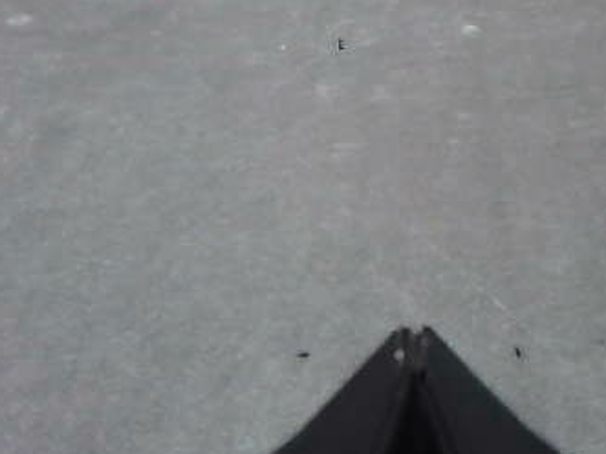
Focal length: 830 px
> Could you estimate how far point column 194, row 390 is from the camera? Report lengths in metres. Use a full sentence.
Seen from the camera, point column 194, row 390 lies at a depth of 0.284m.
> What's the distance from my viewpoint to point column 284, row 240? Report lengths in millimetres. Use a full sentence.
The distance between the lens and point column 284, row 240 is 341mm.
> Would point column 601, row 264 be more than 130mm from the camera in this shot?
yes
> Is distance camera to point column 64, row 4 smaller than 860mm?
yes
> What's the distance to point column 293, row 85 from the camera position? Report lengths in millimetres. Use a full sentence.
The range from the camera to point column 293, row 85 is 449mm.
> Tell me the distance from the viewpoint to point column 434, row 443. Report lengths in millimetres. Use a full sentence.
Relative to the camera, point column 434, row 443 sits at a depth of 99mm.
